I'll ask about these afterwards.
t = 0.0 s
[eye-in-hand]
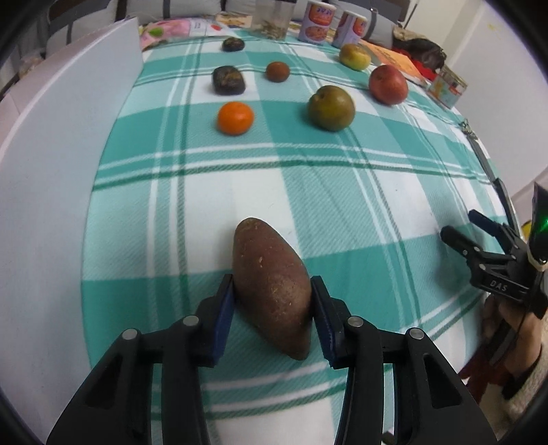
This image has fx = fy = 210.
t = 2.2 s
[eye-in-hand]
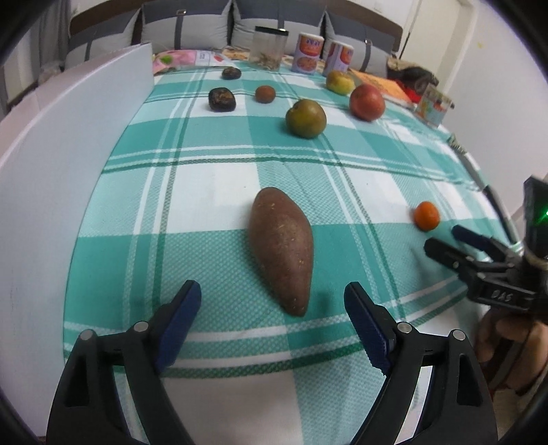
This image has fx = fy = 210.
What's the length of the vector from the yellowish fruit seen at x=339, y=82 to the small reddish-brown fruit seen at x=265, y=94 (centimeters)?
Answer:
approximately 20.9 centimetres
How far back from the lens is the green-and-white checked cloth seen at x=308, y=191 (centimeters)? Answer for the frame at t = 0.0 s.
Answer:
approximately 16.4 centimetres
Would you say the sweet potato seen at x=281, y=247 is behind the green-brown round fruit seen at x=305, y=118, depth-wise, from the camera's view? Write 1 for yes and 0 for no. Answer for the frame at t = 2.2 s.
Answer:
0
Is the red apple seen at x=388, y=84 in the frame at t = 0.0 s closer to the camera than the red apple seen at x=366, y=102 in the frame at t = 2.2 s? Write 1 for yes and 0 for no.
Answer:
1
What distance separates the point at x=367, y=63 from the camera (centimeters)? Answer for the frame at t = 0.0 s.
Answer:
approximately 29.1 centimetres
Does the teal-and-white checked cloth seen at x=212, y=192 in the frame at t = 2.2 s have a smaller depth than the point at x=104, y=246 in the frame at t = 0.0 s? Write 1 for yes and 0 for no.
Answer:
0
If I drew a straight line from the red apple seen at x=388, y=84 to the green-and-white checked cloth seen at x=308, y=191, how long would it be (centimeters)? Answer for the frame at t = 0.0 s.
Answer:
approximately 24.1 centimetres
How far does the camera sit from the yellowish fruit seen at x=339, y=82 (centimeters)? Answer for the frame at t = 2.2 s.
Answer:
approximately 36.0 centimetres
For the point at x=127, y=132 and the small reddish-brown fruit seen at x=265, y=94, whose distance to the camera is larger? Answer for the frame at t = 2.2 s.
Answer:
the small reddish-brown fruit seen at x=265, y=94
